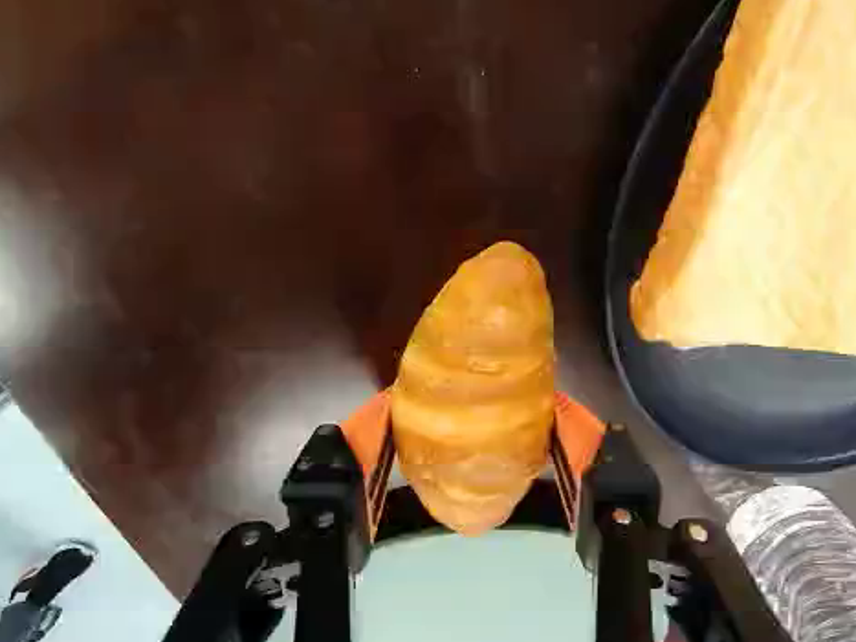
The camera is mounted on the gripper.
> Set the gripper width for the croissant @ column 473, row 387: how wide is it in centimeters? Format: JSON
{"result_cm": 5.8}
> Need to know the nearer one: the black plate or the croissant @ column 473, row 387. Format: JSON
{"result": "croissant"}
> I'm curious how long the croissant @ column 473, row 387 is. Give it in centimeters. Format: JSON
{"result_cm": 10.9}
